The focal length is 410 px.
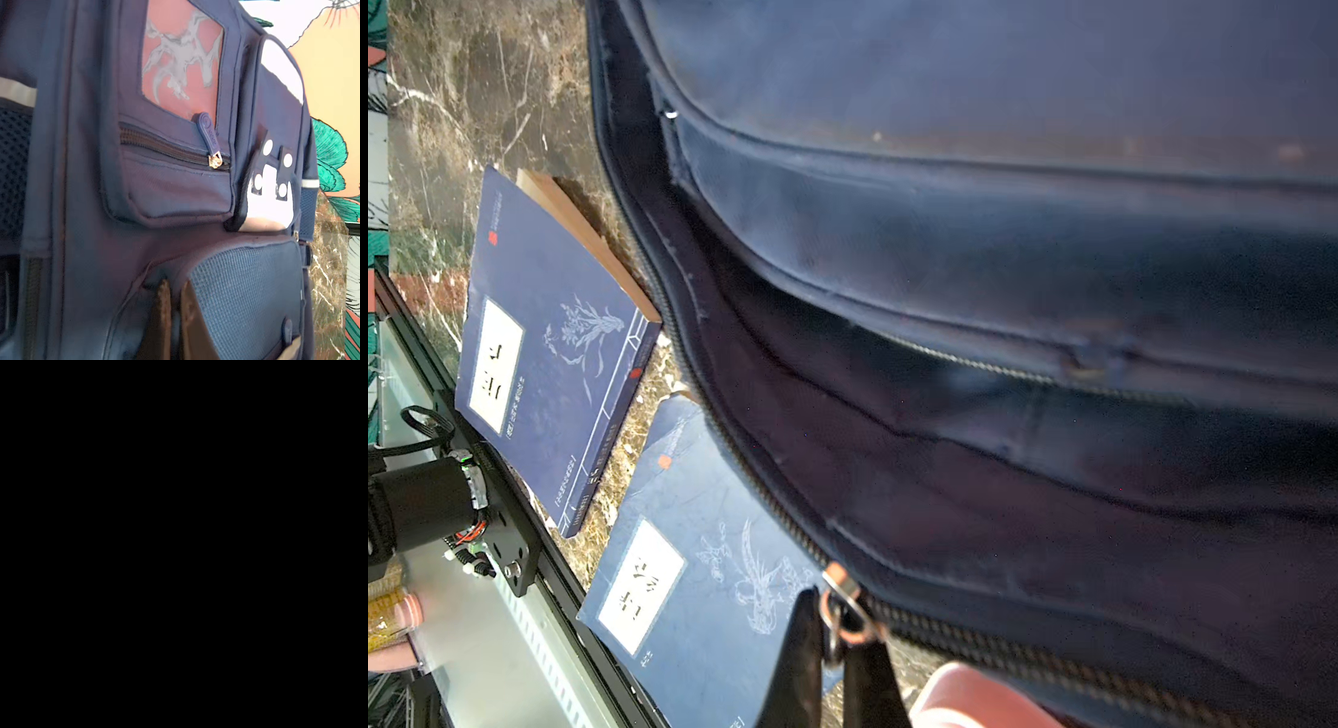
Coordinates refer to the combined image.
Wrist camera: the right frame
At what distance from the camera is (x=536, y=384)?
0.250m

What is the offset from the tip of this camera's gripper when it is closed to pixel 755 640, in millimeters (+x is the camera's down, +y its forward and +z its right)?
(69, 94, -39)

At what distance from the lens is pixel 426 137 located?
0.326 m

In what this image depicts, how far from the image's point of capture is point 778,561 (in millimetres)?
173

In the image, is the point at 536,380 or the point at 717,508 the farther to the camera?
the point at 536,380

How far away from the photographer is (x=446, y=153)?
31.0 centimetres

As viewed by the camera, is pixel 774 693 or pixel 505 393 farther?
pixel 505 393

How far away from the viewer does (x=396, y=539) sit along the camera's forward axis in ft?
0.934

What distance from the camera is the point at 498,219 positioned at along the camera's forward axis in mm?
222

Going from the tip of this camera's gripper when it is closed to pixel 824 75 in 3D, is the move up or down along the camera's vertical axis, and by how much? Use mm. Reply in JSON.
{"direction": "up", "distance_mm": 105}

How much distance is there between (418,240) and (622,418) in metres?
0.341

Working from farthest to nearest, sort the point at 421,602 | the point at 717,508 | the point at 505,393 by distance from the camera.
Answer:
the point at 421,602 > the point at 505,393 > the point at 717,508

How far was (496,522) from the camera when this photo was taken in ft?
1.082

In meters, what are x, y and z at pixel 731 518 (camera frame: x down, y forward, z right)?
(0.067, 0.182, -0.056)

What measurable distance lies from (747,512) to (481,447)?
0.332 metres

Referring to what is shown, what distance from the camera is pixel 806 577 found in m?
0.168

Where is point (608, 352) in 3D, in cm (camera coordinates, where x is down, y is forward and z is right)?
(-0.6, 21.6, -13.5)

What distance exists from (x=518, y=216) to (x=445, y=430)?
267 millimetres

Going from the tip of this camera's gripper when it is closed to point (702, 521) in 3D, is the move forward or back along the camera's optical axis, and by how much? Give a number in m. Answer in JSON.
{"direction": "forward", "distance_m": 0.097}

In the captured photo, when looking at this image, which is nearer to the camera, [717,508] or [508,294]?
[717,508]

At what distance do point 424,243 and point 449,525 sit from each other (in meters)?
0.243

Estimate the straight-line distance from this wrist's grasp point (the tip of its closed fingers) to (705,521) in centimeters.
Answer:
11.7

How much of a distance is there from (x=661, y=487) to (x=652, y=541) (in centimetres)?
3.4

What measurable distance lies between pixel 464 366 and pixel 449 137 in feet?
0.582

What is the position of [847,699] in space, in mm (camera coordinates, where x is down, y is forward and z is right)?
(53, 66, -1)

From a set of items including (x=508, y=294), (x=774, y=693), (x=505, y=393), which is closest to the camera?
(x=774, y=693)

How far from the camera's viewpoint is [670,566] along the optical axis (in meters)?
0.204
